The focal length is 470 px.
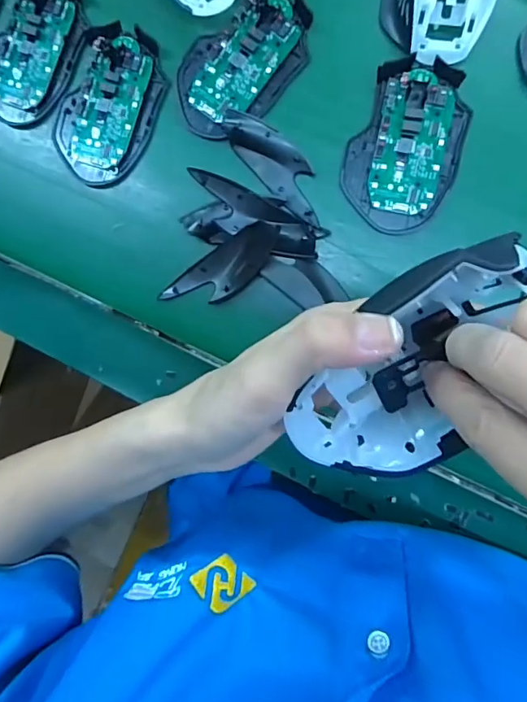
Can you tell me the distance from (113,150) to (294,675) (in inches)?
13.09

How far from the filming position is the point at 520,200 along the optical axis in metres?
0.311

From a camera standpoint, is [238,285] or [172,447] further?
[238,285]

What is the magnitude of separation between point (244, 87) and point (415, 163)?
132 millimetres

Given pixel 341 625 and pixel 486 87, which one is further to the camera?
pixel 486 87

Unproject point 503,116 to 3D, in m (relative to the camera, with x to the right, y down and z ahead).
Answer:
(0.162, -0.160, 0.307)

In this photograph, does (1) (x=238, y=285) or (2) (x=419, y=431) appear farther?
(1) (x=238, y=285)

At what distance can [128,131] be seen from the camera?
1.083 ft

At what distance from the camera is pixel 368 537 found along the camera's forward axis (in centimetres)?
28.2

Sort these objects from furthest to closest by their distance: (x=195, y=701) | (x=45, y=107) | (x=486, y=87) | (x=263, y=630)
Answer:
1. (x=45, y=107)
2. (x=486, y=87)
3. (x=263, y=630)
4. (x=195, y=701)

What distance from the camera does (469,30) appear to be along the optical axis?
0.962 feet

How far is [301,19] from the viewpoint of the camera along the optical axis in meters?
0.310

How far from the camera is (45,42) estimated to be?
0.328m

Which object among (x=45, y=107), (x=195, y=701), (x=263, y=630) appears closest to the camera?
(x=195, y=701)

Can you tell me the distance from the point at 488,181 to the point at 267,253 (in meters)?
0.156

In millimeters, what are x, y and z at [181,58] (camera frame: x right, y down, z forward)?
(-61, -218, 326)

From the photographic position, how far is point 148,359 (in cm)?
36.1

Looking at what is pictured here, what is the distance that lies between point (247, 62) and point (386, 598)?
339 millimetres

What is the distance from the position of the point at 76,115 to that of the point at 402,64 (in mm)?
239

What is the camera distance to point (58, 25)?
0.325 metres

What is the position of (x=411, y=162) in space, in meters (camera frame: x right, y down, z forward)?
(0.101, -0.129, 0.310)

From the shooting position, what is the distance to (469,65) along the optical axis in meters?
0.304

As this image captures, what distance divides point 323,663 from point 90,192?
325mm
